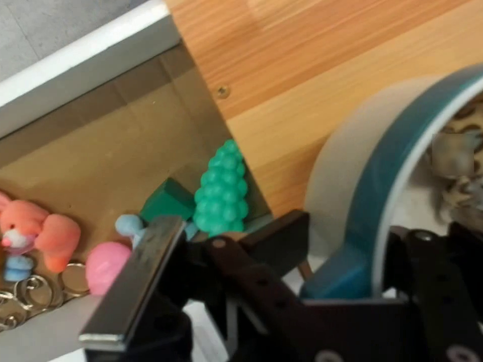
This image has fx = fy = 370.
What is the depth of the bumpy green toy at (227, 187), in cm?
28.3
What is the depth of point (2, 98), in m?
0.220
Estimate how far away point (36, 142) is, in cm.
29.7
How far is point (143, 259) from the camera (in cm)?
11.1
